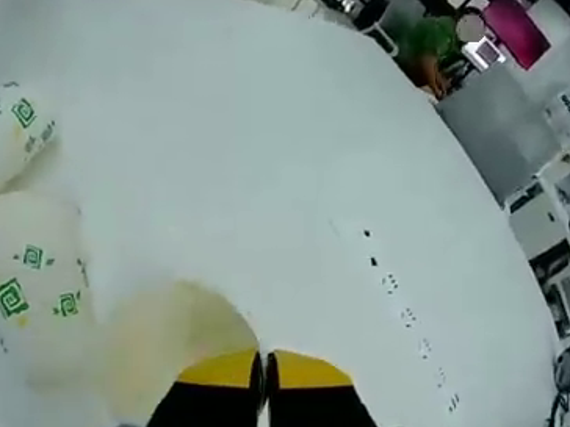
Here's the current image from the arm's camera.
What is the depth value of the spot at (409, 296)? 349 millimeters
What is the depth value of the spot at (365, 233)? 360 millimeters
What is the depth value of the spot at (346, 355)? 263 millimeters
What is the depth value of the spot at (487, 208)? 668 millimeters
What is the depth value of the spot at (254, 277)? 255 millimeters
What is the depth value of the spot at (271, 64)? 444 millimeters
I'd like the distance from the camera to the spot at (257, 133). 344 millimeters
